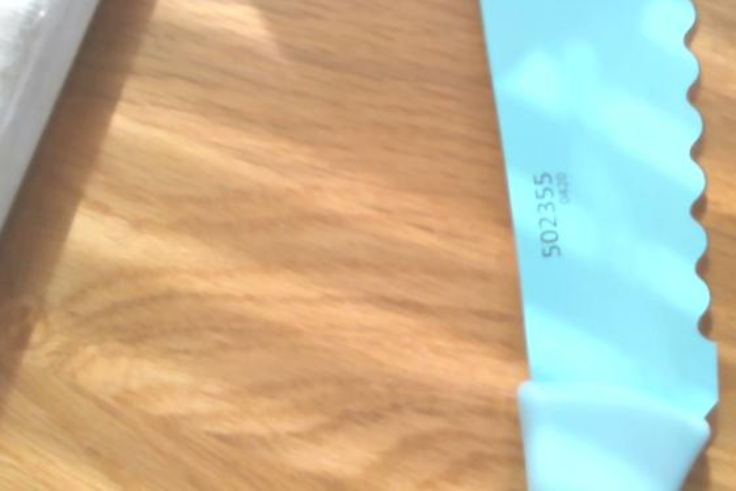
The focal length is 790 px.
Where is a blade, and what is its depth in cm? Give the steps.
Pixel: (589, 151)
Endpoints: (504, 151), (700, 129)
Size in pixels = √((700 - 504)² + (151 - 129)²) = 197 px
Actual size ≈ 3.5 cm
Distance from the camera = focal length × actual size / size in pixels = 790 × 3.5 / 197 = 14.0 cm
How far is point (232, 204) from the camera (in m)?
0.146
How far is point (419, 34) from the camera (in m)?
0.145
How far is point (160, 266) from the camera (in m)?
0.146
